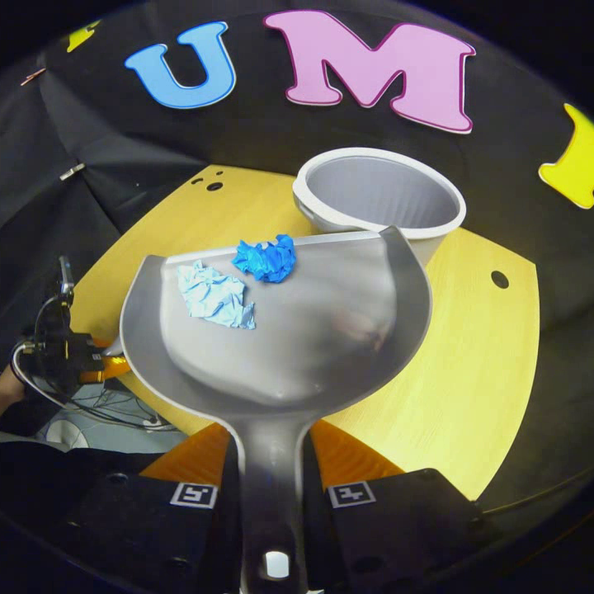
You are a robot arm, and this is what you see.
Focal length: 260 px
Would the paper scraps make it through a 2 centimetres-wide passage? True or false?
false
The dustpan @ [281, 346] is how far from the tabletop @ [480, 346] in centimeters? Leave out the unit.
39.6
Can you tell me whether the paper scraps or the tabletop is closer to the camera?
paper scraps
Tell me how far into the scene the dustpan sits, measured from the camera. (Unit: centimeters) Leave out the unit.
17.4
